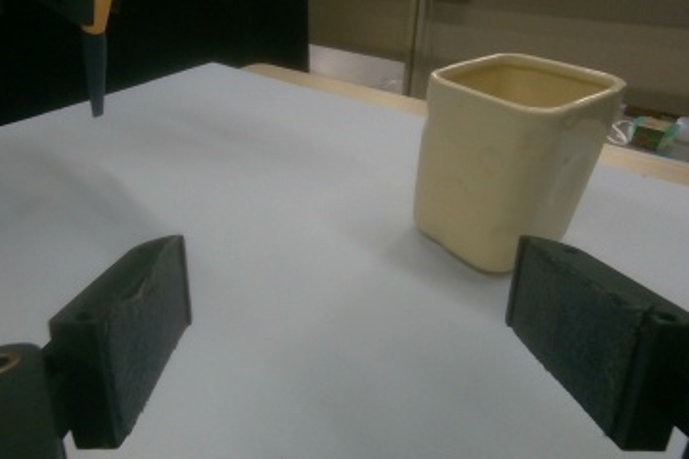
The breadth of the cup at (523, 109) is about 4 inches.
